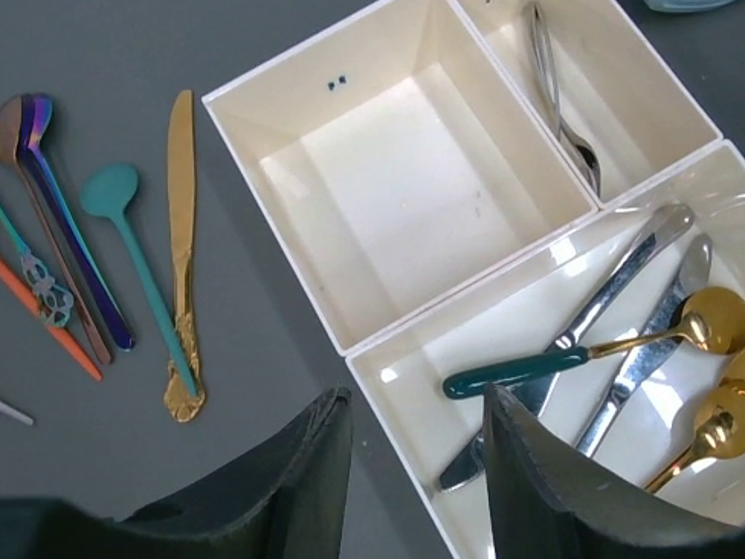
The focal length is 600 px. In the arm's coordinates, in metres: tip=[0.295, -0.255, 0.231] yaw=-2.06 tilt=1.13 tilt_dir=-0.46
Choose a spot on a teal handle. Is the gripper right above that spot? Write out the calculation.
Teal handle: pixel (466, 384)
Spot straight below the gripper: (442, 445)
Gap right in the image: about 0.015 m
Gap up in the image: about 0.034 m
Image right, in the arm's axes = (cos(yaw), sin(yaw)) = (cos(-2.06), sin(-2.06)) = (-0.470, -0.883)
Image up, in the arm's axes = (-sin(yaw), cos(yaw)) = (0.883, -0.470)
Move = gap right * image right + gap up * image up = 0.015 * (-0.470, -0.883) + 0.034 * (0.883, -0.470) = (0.023, -0.029) m
New position = tip + move = (0.295, -0.255) + (0.023, -0.029) = (0.318, -0.284) m
Distance to move = sqrt(0.023^2 + (-0.029)^2) = 0.037 m
Lined up (within 0.02 m)? 0.037 >= 0.02, so no
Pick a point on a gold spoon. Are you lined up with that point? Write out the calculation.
Gold spoon: pixel (716, 318)
Spot straight below the gripper: (442, 445)
Gap right in the image: about 0.160 m
Gap up in the image: about 0.070 m
Image right, in the arm's axes = (cos(yaw), sin(yaw)) = (cos(-2.06), sin(-2.06)) = (-0.470, -0.883)
Image up, in the arm's axes = (-sin(yaw), cos(yaw)) = (0.883, -0.470)
Move = gap right * image right + gap up * image up = 0.160 * (-0.470, -0.883) + 0.070 * (0.883, -0.470) = (-0.013, -0.174) m
New position = tip + move = (0.295, -0.255) + (-0.013, -0.174) = (0.282, -0.429) m
Distance to move = sqrt((-0.013)^2 + (-0.174)^2) = 0.174 m
Lined up (within 0.02 m)? 0.174 >= 0.02, so no
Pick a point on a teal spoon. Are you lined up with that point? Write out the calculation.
Teal spoon: pixel (109, 191)
Spot straight below the gripper: (442, 445)
Gap right in the image: about -0.216 m
Gap up in the image: about 0.165 m
Image right, in the arm's axes = (cos(yaw), sin(yaw)) = (cos(-2.06), sin(-2.06)) = (-0.470, -0.883)
Image up, in the arm's axes = (-sin(yaw), cos(yaw)) = (0.883, -0.470)
Move = gap right * image right + gap up * image up = -0.216 * (-0.470, -0.883) + 0.165 * (0.883, -0.470) = (0.247, 0.113) m
New position = tip + move = (0.295, -0.255) + (0.247, 0.113) = (0.542, -0.142) m
Distance to move = sqrt(0.247^2 + 0.113^2) = 0.272 m
Lined up (within 0.02 m)? 0.272 >= 0.02, so no
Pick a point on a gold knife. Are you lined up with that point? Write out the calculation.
Gold knife: pixel (183, 407)
Spot straight below the gripper: (442, 445)
Gap right in the image: about -0.158 m
Gap up in the image: about 0.025 m
Image right, in the arm's axes = (cos(yaw), sin(yaw)) = (cos(-2.06), sin(-2.06)) = (-0.470, -0.883)
Image up, in the arm's axes = (-sin(yaw), cos(yaw)) = (0.883, -0.470)
Move = gap right * image right + gap up * image up = -0.158 * (-0.470, -0.883) + 0.025 * (0.883, -0.470) = (0.096, 0.128) m
New position = tip + move = (0.295, -0.255) + (0.096, 0.128) = (0.391, -0.127) m
Distance to move = sqrt(0.096^2 + 0.128^2) = 0.160 m
Lined up (within 0.02 m)? 0.160 >= 0.02, so no
